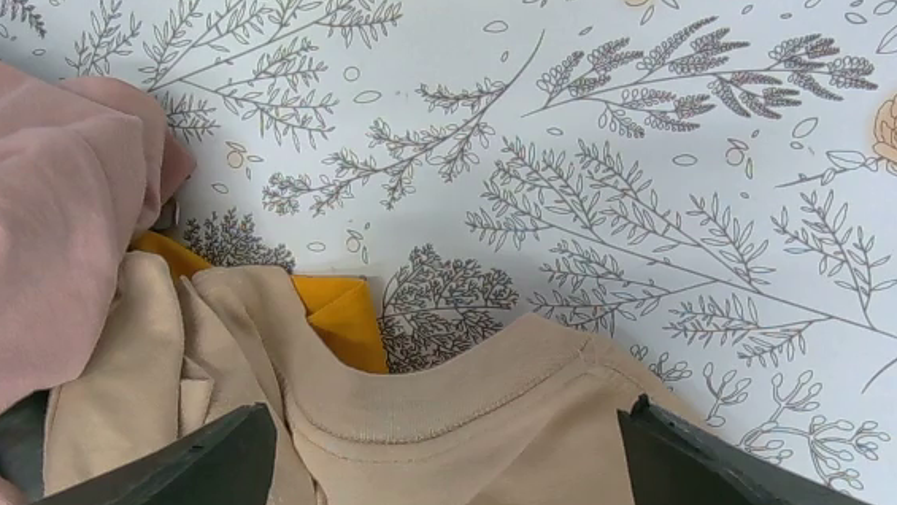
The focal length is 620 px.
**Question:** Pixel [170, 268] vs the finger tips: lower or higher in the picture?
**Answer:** Higher

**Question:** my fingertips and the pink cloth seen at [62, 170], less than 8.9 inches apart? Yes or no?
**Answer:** Yes

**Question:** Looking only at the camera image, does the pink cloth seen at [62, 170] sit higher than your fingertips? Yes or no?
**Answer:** Yes

